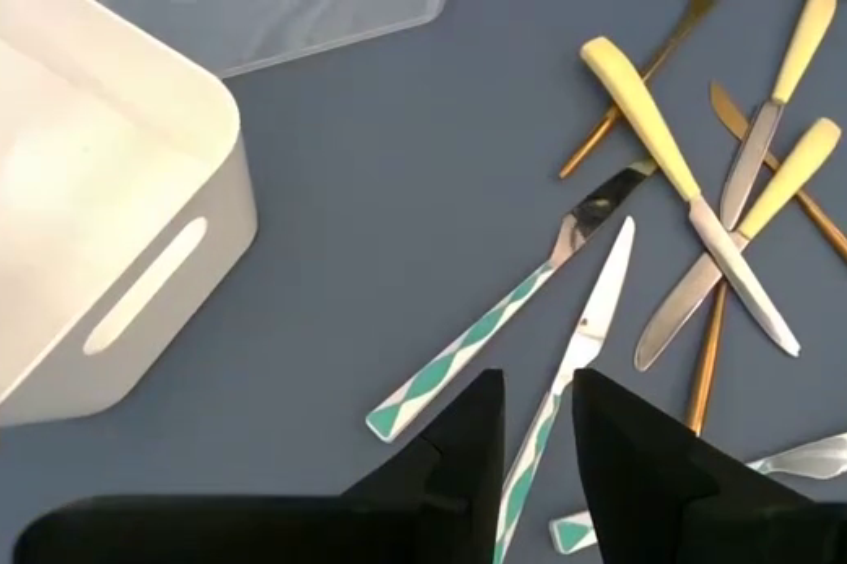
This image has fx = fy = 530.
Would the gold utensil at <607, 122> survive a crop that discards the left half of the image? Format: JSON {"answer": "yes"}
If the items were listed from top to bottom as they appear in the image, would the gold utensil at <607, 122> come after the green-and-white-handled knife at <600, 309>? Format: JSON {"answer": "no"}
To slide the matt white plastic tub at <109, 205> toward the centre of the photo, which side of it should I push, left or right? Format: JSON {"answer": "left"}
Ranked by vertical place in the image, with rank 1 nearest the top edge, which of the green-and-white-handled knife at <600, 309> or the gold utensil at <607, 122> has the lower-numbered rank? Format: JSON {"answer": "the gold utensil"}
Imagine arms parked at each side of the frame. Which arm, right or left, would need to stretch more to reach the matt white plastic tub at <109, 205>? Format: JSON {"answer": "right"}
